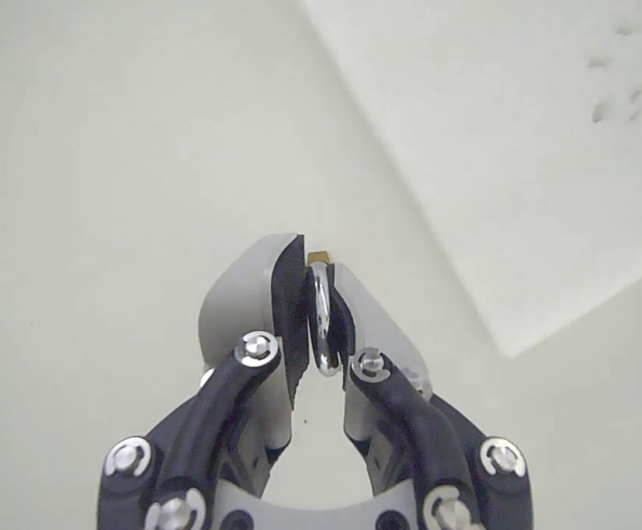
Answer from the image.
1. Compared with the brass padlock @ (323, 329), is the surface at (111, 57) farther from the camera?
Yes
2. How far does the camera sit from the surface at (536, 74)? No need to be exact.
16 centimetres
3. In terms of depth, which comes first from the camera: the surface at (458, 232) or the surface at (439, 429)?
The surface at (439, 429)
